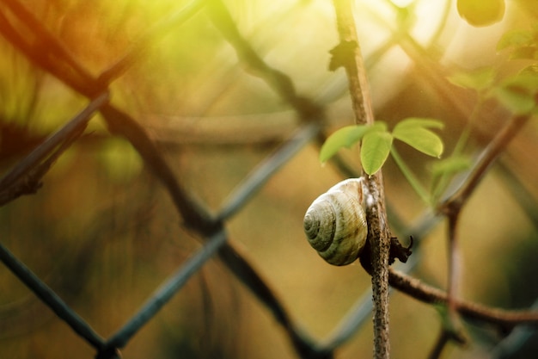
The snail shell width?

0.019 metres.

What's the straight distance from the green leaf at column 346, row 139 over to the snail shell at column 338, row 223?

0.021 metres.

